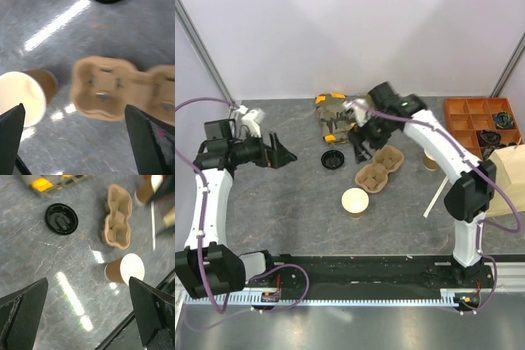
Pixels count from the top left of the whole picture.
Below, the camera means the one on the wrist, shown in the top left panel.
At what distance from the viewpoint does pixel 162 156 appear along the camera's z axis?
0.293ft

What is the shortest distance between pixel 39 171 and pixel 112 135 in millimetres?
196

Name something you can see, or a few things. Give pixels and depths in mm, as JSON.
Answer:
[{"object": "open tan cup", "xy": [18, 98], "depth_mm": 328}, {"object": "two-hole pulp carrier", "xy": [143, 89], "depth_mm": 278}]

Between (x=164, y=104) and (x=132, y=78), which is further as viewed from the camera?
(x=164, y=104)

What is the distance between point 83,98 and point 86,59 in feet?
0.240

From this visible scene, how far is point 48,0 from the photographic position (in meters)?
0.311

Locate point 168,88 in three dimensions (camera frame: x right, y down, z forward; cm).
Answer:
(13.5, 0.2, 31.3)

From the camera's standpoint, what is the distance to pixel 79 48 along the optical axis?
32.4cm

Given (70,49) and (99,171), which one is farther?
(99,171)

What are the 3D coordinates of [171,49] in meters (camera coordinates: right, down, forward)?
(0.134, -0.061, 0.298)

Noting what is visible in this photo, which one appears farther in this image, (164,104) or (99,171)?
(99,171)

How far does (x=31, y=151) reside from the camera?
407mm

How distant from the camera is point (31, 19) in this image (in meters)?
0.326

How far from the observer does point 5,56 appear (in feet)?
1.165

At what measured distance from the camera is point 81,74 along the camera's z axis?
0.297 m

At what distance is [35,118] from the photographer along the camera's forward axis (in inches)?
10.97

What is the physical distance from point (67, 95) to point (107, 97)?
0.077 m

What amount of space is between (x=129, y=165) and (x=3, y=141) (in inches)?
12.60
